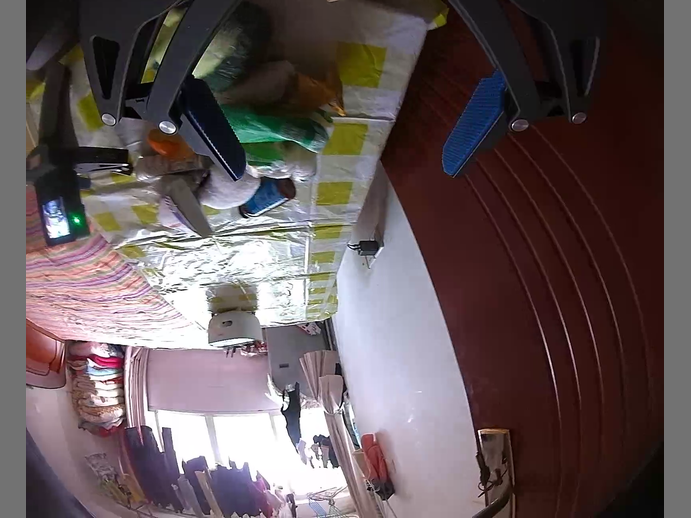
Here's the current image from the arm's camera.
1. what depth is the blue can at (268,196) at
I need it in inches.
12.8
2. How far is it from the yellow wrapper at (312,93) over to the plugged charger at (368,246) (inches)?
27.5
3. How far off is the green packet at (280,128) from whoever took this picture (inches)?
6.8
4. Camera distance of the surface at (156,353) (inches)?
78.9
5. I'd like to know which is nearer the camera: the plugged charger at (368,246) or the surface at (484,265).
surface at (484,265)
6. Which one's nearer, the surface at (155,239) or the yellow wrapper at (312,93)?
yellow wrapper at (312,93)
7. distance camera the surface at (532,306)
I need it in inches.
6.7
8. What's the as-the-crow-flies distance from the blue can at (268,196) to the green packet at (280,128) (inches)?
6.4
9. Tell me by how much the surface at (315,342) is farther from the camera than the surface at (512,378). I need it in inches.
77.4
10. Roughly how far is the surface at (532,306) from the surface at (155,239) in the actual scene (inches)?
23.5
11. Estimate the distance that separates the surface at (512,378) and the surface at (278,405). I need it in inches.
102.2
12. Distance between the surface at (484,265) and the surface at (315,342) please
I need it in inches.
84.5
